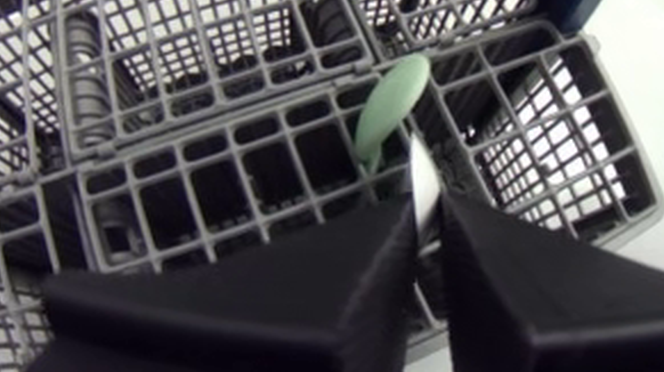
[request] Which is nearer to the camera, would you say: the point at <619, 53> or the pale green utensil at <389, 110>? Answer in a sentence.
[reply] Out of the point at <619, 53> and the pale green utensil at <389, 110>, closest to the camera is the pale green utensil at <389, 110>.
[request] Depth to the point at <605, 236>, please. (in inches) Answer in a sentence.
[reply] In this image, the depth of the point at <605, 236> is roughly 5.3 inches.
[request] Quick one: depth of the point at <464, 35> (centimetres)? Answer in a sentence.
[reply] Looking through the camera, the point at <464, 35> is about 14.5 centimetres away.
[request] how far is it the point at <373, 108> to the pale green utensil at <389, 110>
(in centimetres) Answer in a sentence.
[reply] Taking depth into account, the point at <373, 108> and the pale green utensil at <389, 110> are 0.5 centimetres apart.
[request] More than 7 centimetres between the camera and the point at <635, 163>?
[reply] yep
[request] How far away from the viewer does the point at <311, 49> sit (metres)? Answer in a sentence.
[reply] In this image, the depth of the point at <311, 49> is roughly 0.138 metres.
